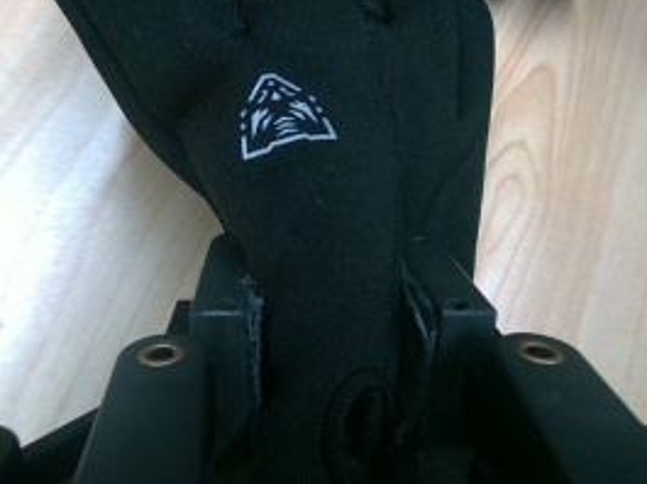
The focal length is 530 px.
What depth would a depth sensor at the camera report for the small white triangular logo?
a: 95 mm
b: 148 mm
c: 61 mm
a: 95 mm
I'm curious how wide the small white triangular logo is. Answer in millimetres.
15 mm.
